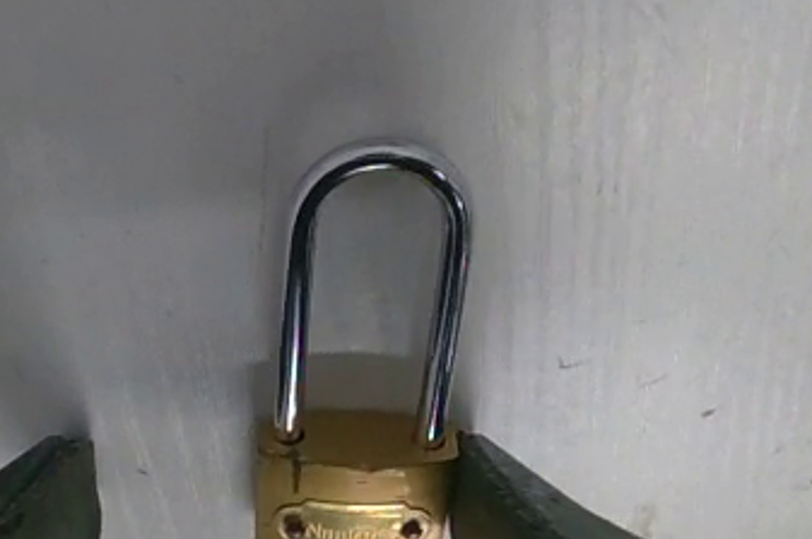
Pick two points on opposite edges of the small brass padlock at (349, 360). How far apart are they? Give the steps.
Real size ≈ 2.5 cm
Edges: (281, 356), (452, 367)
Size in the image = sqrt((452 - 281)^2 + (367 - 356)^2) = 171 px
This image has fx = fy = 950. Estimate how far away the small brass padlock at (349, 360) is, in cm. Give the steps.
Depth = focal length * real size / size in the image = 950 * 2.5 / 171 = 13.9 cm
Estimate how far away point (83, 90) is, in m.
0.114
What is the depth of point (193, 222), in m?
0.125
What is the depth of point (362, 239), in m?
0.127
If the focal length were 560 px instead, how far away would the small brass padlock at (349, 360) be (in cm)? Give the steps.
Depth = focal length * real size / size in the image = 560 * 2.5 / 171 = 8.2 cm
